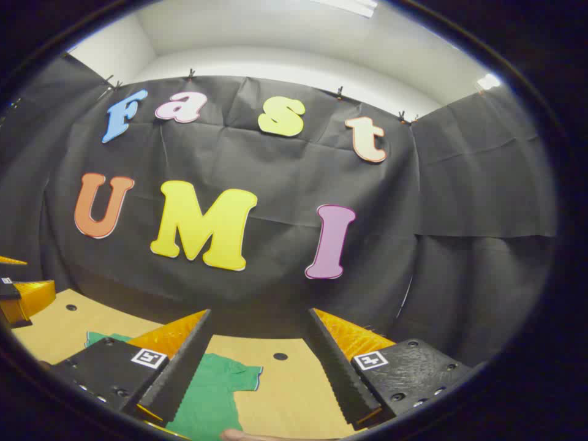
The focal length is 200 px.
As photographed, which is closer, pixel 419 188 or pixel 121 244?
pixel 121 244

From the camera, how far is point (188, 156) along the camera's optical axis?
1.971 feet

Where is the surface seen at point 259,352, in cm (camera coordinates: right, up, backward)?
(-10.5, -56.0, -56.8)

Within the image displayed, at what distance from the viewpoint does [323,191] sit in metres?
0.73

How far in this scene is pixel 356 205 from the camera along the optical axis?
751mm

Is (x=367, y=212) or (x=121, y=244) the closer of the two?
(x=121, y=244)

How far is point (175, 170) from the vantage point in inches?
23.05

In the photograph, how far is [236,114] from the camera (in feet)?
2.20

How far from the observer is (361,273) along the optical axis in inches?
29.42

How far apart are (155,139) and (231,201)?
0.44 meters

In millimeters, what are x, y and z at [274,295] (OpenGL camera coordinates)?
(-62, -305, -653)

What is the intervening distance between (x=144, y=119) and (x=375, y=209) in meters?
1.08

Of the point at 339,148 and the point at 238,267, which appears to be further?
the point at 339,148

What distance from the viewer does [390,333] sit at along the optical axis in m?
0.75

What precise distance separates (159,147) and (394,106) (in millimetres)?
1380

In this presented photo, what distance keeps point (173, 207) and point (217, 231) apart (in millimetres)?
185

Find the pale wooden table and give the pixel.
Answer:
(291,386)

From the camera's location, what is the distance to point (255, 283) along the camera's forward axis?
629 mm
